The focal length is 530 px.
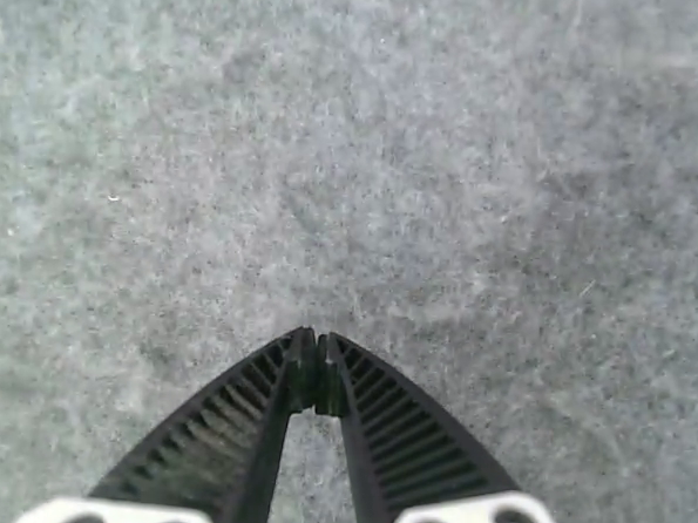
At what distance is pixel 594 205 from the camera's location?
14.2cm

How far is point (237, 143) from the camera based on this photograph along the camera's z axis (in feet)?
0.472

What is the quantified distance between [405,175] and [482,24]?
49mm

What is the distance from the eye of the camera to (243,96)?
0.145m

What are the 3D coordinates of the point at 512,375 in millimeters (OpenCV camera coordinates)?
(42, 30, 137)

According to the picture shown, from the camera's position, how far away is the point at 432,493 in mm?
82

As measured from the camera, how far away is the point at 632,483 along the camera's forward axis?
0.134 m

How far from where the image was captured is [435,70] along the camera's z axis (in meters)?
0.147

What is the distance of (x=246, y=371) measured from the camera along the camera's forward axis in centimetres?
11.3

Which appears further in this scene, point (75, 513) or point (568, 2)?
point (568, 2)

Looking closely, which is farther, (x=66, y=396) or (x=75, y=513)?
(x=66, y=396)

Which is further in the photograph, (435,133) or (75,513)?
(435,133)

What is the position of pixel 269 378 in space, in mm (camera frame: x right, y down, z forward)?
(-17, 25, 115)

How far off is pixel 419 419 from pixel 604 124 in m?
0.099

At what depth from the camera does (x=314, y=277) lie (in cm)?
14.0

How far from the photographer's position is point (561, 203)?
143 mm

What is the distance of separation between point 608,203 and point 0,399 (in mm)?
166

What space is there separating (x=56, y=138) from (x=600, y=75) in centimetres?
14.9

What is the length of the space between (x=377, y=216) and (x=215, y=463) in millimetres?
77

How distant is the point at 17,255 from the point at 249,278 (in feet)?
0.198

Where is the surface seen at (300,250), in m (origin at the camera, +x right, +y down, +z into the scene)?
(-0.013, -0.003, 0.141)
